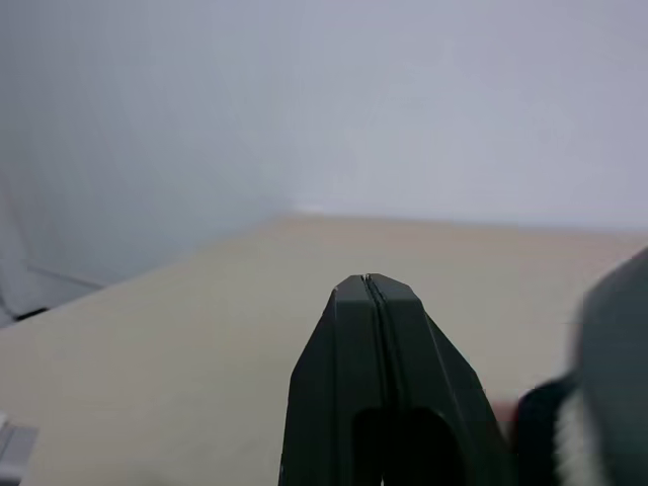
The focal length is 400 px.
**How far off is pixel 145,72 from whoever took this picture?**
Maybe 825 millimetres.

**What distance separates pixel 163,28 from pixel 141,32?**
~56 millimetres

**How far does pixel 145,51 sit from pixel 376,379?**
Close to 929 millimetres.

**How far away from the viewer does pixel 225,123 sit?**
Estimated at 797 millimetres.

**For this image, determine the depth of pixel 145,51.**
Roughly 811 millimetres.

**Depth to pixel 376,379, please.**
About 62 millimetres.

